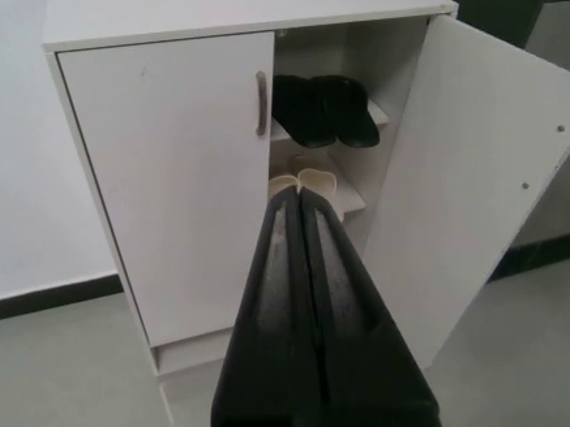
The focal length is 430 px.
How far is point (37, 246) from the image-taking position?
0.868 metres

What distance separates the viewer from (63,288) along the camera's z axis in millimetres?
964

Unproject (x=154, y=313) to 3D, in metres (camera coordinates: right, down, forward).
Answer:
(-0.224, 0.171, 0.721)

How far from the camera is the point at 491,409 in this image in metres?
0.920

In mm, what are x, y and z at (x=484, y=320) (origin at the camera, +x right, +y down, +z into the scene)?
(492, 267, 1076)

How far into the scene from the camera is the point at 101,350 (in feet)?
3.051

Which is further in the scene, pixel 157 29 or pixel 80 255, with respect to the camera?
pixel 80 255

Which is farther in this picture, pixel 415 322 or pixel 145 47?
pixel 415 322

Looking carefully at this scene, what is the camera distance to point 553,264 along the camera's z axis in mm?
1228

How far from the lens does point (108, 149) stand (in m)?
0.482

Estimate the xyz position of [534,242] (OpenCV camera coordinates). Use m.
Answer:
(0.612, 0.073, 1.079)

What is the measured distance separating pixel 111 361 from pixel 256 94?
710 millimetres

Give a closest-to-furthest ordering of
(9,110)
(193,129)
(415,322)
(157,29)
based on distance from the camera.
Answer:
(157,29) < (193,129) < (9,110) < (415,322)

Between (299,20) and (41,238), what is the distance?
27.68 inches

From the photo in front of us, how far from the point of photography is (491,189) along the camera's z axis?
58.0cm

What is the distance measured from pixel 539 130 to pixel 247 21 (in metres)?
0.351

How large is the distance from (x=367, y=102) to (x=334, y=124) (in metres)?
0.088

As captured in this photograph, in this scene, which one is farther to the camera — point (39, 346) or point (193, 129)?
point (39, 346)

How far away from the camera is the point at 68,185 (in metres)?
0.797

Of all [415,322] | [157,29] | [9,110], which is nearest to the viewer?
[157,29]

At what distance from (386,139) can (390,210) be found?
12.8 cm

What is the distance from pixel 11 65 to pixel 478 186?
703 mm

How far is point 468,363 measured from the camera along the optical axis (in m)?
0.990
